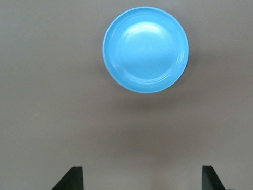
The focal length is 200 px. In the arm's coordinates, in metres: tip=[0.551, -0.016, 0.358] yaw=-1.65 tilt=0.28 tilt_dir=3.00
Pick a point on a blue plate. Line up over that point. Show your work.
Blue plate: pixel (146, 50)
Going straight down, the gripper lands at: (153, 67)
Error right in the image ~ -0.017 m
Error up in the image ~ 0.040 m
Image right, in the arm's axes = (cos(yaw), sin(yaw)) = (cos(-1.65), sin(-1.65)) = (-0.079, -0.997)
Image up, in the arm's axes = (-sin(yaw), cos(yaw)) = (0.997, -0.079)
Move = error right * image right + error up * image up = -0.017 * (-0.079, -0.997) + 0.040 * (0.997, -0.079) = (0.041, 0.014) m
Goal = tip + move = (0.551, -0.016) + (0.041, 0.014) = (0.592, -0.002) m
Distance to move = sqrt(0.041**2 + 0.014**2) = 0.043 m
Already lined up (within 0.02 m)? 0.043 >= 0.02, so no
